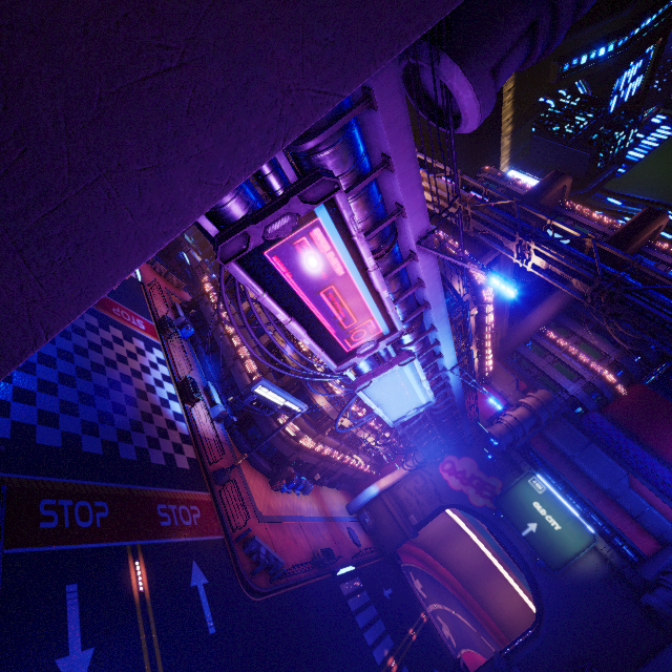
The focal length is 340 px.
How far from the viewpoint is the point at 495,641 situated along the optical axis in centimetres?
5522

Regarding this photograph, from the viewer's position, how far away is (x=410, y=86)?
880 cm

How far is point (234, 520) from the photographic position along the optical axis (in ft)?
62.6

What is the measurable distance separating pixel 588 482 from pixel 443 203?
1305 inches

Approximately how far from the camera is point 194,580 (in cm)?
1484

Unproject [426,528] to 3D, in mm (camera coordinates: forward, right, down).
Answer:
(47031, 12713, 26969)

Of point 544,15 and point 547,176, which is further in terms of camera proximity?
point 547,176

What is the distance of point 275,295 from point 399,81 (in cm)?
538

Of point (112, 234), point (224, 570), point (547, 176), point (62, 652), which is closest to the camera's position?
point (112, 234)

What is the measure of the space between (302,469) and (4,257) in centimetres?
3040

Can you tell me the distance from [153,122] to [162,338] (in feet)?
88.6

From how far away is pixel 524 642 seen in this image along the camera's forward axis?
3231 cm

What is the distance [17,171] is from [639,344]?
6164 centimetres

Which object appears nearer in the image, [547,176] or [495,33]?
[495,33]

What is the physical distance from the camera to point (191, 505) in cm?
1784

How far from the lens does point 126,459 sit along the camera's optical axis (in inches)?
641

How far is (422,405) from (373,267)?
12866mm

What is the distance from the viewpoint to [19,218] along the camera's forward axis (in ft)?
13.7

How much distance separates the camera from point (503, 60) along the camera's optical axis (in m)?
7.32

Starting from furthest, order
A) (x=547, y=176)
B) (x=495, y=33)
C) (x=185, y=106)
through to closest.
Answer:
(x=547, y=176) > (x=495, y=33) > (x=185, y=106)

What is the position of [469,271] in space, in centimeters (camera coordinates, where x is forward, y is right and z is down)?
(2544, 1014, -489)

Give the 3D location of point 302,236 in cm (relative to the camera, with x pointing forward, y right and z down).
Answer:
(779, -77, -230)

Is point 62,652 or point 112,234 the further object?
point 62,652
